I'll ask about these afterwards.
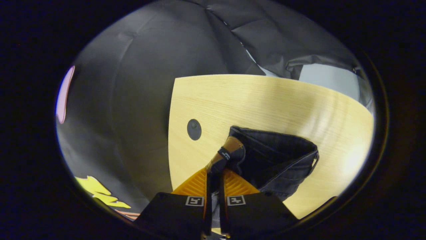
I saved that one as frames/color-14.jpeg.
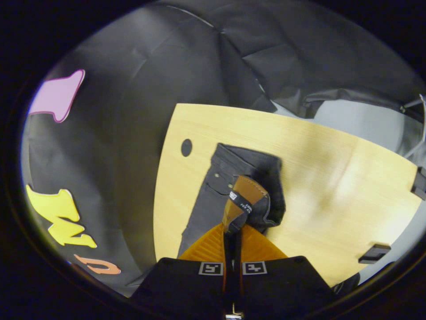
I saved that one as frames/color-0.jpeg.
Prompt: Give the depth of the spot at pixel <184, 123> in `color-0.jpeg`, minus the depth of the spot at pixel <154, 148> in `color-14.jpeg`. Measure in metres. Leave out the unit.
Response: 0.055

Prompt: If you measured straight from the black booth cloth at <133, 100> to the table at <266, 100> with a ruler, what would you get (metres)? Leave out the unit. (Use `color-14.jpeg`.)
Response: 0.293

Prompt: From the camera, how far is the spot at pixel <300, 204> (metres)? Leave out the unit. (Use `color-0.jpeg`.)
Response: 0.208

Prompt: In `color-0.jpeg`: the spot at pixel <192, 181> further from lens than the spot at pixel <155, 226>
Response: no

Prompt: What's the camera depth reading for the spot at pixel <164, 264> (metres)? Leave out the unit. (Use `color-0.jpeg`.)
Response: 0.056

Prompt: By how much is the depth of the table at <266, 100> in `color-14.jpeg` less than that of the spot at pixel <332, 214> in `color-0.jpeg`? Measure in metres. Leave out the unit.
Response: 0.044

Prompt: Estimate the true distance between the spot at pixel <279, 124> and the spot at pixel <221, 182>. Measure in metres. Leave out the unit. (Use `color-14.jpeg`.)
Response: 0.109

